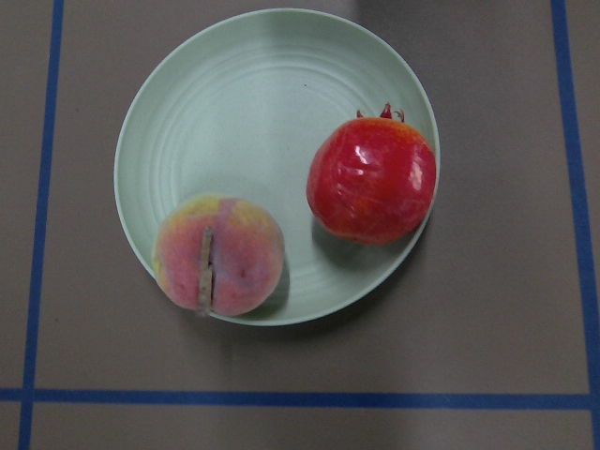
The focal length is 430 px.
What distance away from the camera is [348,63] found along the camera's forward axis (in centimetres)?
31.7

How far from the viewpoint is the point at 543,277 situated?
0.288 meters

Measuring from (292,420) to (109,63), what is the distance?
0.318 meters

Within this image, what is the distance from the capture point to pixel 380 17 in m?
0.332

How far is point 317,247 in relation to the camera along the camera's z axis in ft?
1.002

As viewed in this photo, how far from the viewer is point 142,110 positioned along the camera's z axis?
320 mm

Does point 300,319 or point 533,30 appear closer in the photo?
point 300,319

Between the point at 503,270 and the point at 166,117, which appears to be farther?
the point at 166,117

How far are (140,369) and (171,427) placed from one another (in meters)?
0.047

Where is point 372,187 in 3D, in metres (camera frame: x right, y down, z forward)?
(0.041, -0.020, 0.241)

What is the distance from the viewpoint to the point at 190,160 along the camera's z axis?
330mm

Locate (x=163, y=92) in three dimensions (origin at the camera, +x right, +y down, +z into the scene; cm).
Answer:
(-10.2, -9.9, 32.5)

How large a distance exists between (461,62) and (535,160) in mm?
89

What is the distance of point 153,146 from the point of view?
1.070 feet

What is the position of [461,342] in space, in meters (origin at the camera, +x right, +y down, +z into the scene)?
(0.108, 0.080, 0.290)

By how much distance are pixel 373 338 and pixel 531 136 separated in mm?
179

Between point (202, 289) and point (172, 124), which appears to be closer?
point (202, 289)

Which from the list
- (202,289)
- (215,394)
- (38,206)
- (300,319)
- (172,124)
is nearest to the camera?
(202,289)

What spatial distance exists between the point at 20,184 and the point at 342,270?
0.276m

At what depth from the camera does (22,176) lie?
1.176 feet

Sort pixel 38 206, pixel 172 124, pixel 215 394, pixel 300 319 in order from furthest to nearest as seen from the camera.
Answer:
pixel 38 206 → pixel 172 124 → pixel 215 394 → pixel 300 319

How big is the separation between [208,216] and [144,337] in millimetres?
132

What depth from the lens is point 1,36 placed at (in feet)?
1.254
